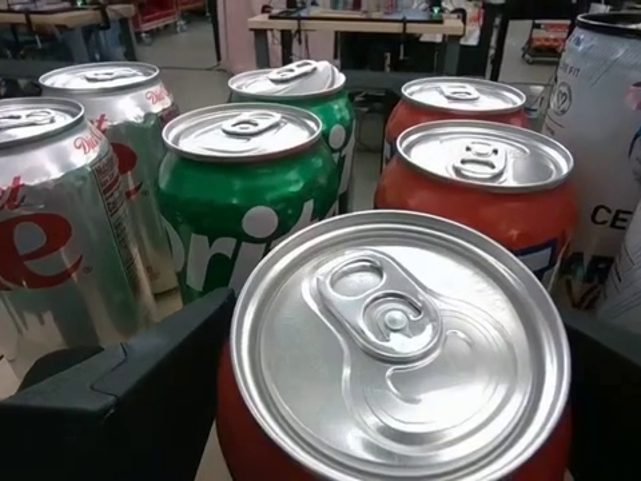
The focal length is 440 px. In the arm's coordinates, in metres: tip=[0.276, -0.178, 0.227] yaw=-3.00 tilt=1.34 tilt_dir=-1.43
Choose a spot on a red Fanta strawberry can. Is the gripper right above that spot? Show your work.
Red Fanta strawberry can: at (397, 348)
Going straight down, the gripper lands at: (383, 309)
Error right in the image ≈ -0.001 m
Error up in the image ≈ -0.029 m
Image right, in the arm's axes = (cos(yaw), sin(yaw)) = (cos(-3.00), sin(-3.00)) = (-0.990, -0.141)
Image up, in the arm's axes = (-sin(yaw), cos(yaw)) = (0.141, -0.990)
Move = error right · image right + error up · image up = -0.001 · (-0.990, -0.141) + (-0.029) · (0.141, -0.990) = (-0.003, 0.029) m
New position = tip + move = (0.276, -0.178) + (-0.003, 0.029) = (0.273, -0.149) m
Distance to move = √((-0.003)² + 0.029²) = 0.029 m
Lined up (within 0.02 m)? 0.029 ≥ 0.02, so no
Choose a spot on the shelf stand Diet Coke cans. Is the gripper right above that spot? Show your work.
Shelf stand Diet Coke cans: at (23, 214)
Going straight down, the gripper lands at: (383, 309)
Error right in the image ≈ -0.117 m
Error up in the image ≈ 0.043 m
Image right, in the arm's axes = (cos(yaw), sin(yaw)) = (cos(-3.00), sin(-3.00)) = (-0.990, -0.141)
Image up, in the arm's axes = (-sin(yaw), cos(yaw)) = (0.141, -0.990)
Move = error right · image right + error up · image up = -0.117 · (-0.990, -0.141) + 0.043 · (0.141, -0.990) = (0.122, -0.026) m
New position = tip + move = (0.276, -0.178) + (0.122, -0.026) = (0.398, -0.204) m
Distance to move = √(0.122² + (-0.026)²) = 0.125 m
Lined up (within 0.02 m)? 0.125 ≥ 0.02, so no
